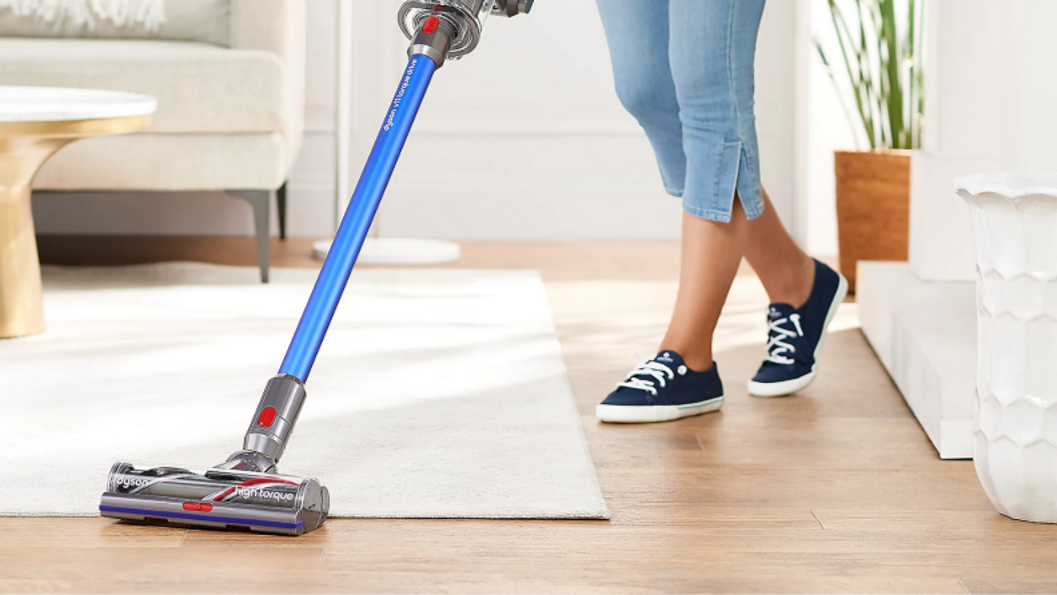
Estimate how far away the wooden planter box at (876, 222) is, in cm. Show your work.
Endpoints: (852, 150), (852, 294)
True span: about 30.7 cm
Span in pixels = 294 - 150 = 144 px
Focal length: about 2200 px
Distance = focal length * true span / span in pixels = 2200 * 30.7 / 144 = 469.0 cm
